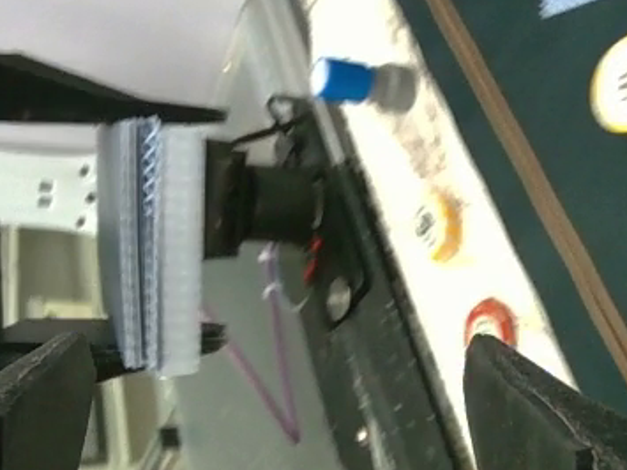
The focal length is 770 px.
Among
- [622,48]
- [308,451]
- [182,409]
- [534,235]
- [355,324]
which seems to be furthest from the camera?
[182,409]

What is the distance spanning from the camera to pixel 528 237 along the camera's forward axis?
0.395 metres

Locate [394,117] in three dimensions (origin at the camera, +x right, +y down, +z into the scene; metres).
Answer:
(0.055, -0.080, 0.525)

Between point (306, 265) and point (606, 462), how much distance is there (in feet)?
1.796

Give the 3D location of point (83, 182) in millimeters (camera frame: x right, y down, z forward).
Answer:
(-153, -35, 511)

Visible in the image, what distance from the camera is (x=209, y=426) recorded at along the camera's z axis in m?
0.851

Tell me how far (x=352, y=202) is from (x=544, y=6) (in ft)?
0.709

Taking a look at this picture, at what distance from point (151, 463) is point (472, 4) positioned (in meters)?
0.810

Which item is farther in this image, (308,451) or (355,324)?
(308,451)

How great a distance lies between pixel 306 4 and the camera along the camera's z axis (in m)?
0.663

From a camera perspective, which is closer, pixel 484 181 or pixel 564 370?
pixel 564 370

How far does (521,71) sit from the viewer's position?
40.5 centimetres

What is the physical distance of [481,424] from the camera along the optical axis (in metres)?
0.132

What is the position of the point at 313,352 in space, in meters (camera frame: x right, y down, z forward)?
(0.000, 0.095, 0.618)

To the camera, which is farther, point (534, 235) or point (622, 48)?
point (534, 235)

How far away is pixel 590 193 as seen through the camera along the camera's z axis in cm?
35.7

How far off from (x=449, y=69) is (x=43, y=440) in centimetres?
39.2

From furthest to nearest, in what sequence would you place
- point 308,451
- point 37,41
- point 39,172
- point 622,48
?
1. point 37,41
2. point 308,451
3. point 39,172
4. point 622,48

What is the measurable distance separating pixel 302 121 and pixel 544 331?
1.071ft

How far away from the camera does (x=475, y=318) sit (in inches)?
16.69

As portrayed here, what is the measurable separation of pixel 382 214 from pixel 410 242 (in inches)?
1.67

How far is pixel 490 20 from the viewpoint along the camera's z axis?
432 millimetres

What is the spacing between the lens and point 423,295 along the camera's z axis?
1.586ft
